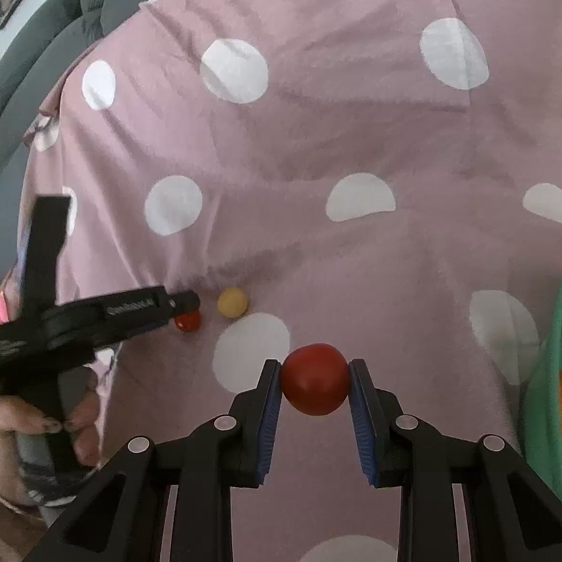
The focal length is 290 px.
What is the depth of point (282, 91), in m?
0.215
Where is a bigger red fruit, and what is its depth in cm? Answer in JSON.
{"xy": [315, 379], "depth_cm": 10.6}
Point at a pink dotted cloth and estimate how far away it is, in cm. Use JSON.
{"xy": [391, 153], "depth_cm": 25.1}
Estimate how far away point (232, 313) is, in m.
0.241
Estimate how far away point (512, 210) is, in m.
0.230
